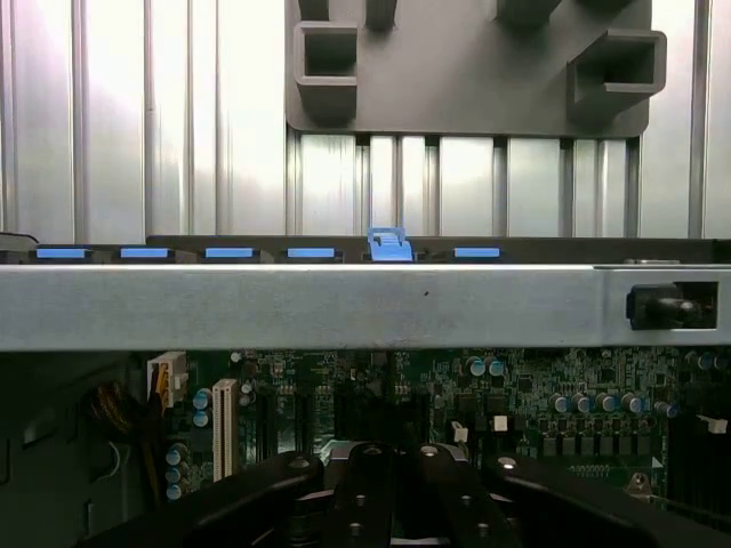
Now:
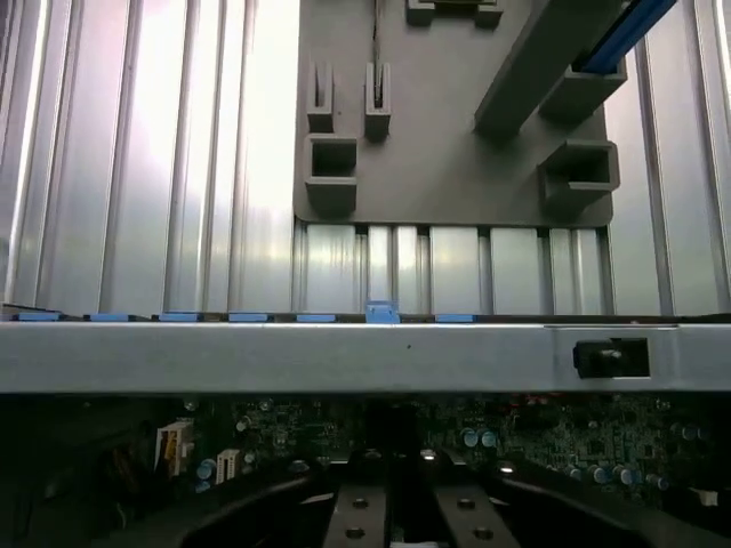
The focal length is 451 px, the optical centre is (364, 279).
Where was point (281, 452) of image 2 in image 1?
[279, 381]
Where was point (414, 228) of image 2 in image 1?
[421, 139]
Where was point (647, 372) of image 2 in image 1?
[713, 323]
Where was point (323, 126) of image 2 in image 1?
[317, 11]
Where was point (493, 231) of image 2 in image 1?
[511, 141]
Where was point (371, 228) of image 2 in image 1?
[374, 139]
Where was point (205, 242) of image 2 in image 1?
[186, 155]
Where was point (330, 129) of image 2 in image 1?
[325, 16]
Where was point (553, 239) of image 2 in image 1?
[577, 151]
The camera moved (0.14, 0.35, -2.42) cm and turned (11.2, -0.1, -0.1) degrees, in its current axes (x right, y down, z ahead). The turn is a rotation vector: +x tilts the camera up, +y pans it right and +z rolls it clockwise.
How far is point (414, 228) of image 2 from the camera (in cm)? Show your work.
Match in image 1: (421, 139)
Lens distortion: small
With the camera's turn undone = (421, 139) rotated by (-11.2, 0.1, 0.1) degrees = (420, 231)
Shift in x = 420 - 414 = 6 px, too small to triangulate
Depth ≈ 29.7 cm
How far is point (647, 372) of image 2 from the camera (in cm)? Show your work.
Match in image 1: (713, 323)
Lens distortion: small
With the camera's turn undone = (713, 323) rotated by (-11.2, 0.1, 0.1) degrees = (728, 416)
Shift in x = 728 - 647 = 81 px
Pixels from centre = 728 - 364 = 364 px
Depth = (focal length · move right - pixels from centre · move ahead) / shift = (451 · 0.14 - 364 · (-2.42)) / 81 = (63.14 - (-880.88)) / 81 = 944.02 / 81 = 11.7 cm
